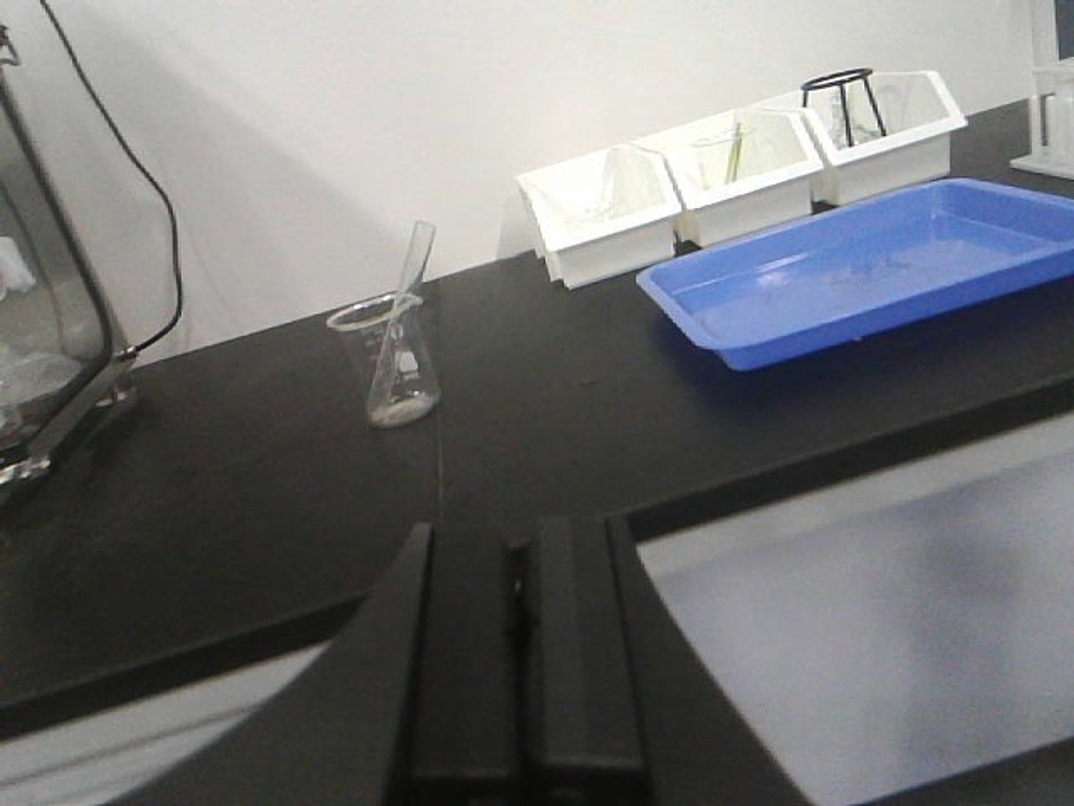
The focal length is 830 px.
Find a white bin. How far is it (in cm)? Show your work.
Position in the image: (613, 230)
Edges: (535, 235), (673, 192)
Span in the image = sqrt((673 - 535)^2 + (235 - 192)^2) = 145 px
Physical span ≈ 15.8 cm
Depth = focal length * physical span / span in the image = 830 * 15.8 / 145 = 90.4 cm
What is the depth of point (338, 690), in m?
0.080
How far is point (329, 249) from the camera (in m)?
1.172
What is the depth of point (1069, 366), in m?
0.499
